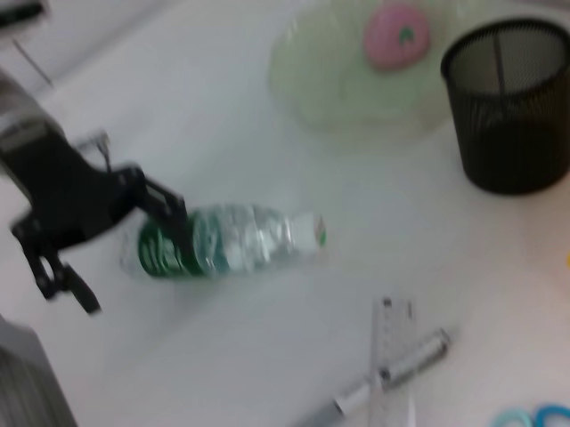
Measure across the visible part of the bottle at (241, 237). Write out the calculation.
Physical span ≈ 17.6 cm
Endpoints: (123, 252), (324, 227)
Apparent span = sqrt((324 - 123)^2 + (252 - 227)^2) = 203 px
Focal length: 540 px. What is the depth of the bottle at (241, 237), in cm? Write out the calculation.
Distance = focal length * physical span / apparent span = 540 * 17.6 / 203 = 46.8 cm
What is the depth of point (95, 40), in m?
0.868
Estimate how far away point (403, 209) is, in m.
0.440
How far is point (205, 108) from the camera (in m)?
0.652
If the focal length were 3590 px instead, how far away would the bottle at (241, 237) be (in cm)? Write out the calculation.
Distance = focal length * physical span / apparent span = 3590 * 17.6 / 203 = 311.3 cm
